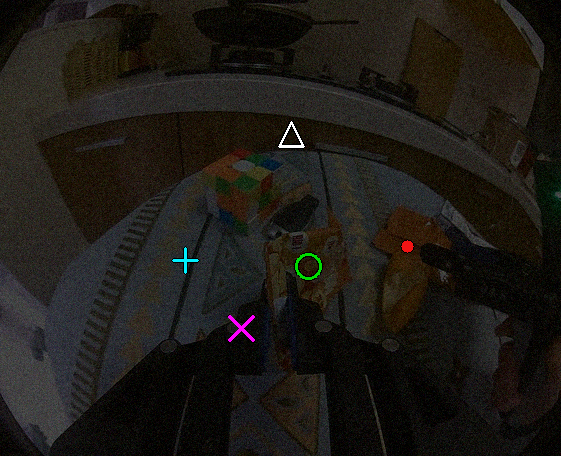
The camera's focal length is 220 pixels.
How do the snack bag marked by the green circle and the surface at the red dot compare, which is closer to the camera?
snack bag marked by the green circle
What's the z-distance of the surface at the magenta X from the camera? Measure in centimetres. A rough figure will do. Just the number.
7
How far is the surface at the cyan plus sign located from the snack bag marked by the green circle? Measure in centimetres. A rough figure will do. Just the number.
11
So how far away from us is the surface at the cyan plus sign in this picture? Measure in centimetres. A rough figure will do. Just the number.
18
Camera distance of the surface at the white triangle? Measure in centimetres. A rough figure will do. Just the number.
32
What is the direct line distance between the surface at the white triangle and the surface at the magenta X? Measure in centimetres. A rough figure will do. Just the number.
32
